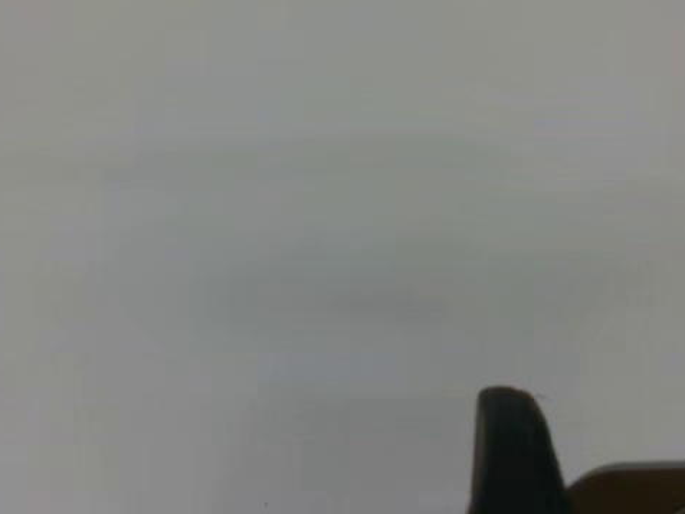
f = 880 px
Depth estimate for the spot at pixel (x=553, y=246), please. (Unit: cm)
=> I'd estimate 51.4 cm.
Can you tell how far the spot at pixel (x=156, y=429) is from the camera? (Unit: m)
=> Estimated at 0.481 m.
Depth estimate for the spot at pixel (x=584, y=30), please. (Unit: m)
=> Maybe 0.578 m.
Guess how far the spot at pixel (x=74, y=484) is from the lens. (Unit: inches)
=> About 18.6 in from the camera.
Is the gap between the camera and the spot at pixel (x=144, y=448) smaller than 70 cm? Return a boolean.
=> true
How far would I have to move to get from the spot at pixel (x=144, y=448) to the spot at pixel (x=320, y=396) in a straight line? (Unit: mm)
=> I'd say 97 mm.
